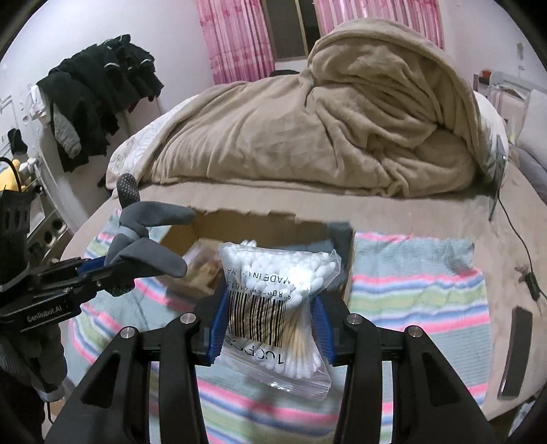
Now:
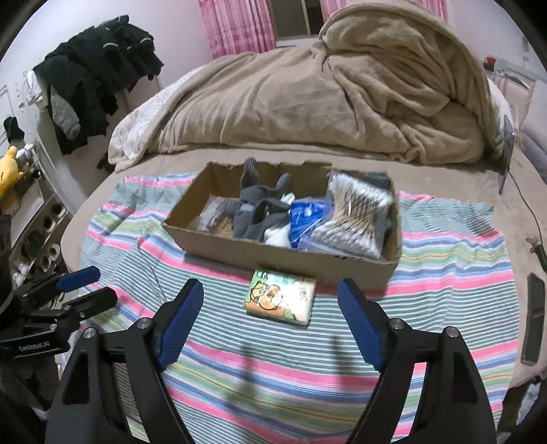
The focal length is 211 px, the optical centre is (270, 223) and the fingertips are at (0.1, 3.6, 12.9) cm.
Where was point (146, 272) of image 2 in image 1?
[133, 304]
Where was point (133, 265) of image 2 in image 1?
[122, 297]
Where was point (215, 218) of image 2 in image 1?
[195, 263]
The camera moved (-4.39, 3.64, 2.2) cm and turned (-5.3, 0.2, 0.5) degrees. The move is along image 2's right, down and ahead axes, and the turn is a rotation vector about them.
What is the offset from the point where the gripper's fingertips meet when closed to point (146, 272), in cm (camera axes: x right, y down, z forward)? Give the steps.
Match in image 1: (133, 304)
Lens distortion: too large to triangulate
Depth by eye ~ 24.6 cm
Right of the camera ~ -16.8 cm
Down from the camera ~ 6.7 cm
From the fingertips = (right, down, depth) - fingertips = (-16.8, 6.7, 24.6) - (0.1, 3.6, 12.9) = (-16.9, 3.1, 11.7) cm
Between the fingers? no
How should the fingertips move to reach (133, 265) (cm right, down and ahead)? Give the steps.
Match in image 1: (122, 297)
Lens distortion: too large to triangulate
Depth by eye ~ 24.8 cm
Right of the camera ~ -19.2 cm
Down from the camera ~ 5.9 cm
From the fingertips = (right, down, depth) - fingertips = (-19.2, 5.9, 24.8) - (0.1, 3.6, 12.9) = (-19.3, 2.3, 11.9) cm
Between the fingers? no
